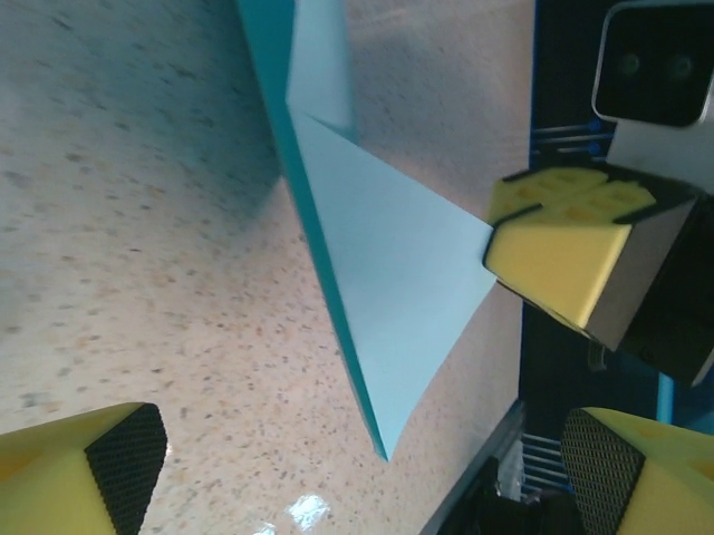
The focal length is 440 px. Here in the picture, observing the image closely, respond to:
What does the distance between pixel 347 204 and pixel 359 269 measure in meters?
0.02

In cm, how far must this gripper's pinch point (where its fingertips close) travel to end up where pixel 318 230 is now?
5.0

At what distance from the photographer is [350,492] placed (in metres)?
0.28

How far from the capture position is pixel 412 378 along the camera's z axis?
0.14 metres

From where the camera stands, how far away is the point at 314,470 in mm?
239

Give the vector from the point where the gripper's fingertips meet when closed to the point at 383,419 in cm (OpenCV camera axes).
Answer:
(0.7, 1.6, 5.0)

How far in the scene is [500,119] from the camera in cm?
53.9

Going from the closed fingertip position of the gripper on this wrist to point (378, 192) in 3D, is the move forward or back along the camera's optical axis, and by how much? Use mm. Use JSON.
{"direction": "forward", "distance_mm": 22}

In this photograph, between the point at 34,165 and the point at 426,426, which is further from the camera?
the point at 426,426

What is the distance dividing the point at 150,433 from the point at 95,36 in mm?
119

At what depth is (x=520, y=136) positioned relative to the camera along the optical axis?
642 millimetres

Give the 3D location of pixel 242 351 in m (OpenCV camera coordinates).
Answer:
(-0.050, 0.037, 0.190)

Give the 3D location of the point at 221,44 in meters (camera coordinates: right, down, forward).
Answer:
(-0.054, -0.089, 0.171)

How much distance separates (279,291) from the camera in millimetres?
208

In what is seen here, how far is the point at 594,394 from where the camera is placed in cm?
70.7

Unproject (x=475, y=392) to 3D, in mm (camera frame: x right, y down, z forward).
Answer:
(139, 148, 507)

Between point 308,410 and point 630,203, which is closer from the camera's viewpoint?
point 630,203

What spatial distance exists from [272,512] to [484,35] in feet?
1.61

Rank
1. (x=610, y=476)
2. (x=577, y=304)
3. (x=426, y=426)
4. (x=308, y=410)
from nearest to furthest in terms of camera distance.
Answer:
(x=610, y=476) < (x=577, y=304) < (x=308, y=410) < (x=426, y=426)

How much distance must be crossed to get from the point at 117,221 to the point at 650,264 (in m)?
0.18

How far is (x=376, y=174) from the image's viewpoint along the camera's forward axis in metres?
0.11

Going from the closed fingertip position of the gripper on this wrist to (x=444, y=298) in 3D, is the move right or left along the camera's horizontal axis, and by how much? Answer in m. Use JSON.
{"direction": "right", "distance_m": 0.026}

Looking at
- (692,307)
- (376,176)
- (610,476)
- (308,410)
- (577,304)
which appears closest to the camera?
(610,476)

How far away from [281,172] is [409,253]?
10.4 cm

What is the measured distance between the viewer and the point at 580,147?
28.27 inches

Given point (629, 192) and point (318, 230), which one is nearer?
point (318, 230)

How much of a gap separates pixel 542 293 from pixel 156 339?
132mm
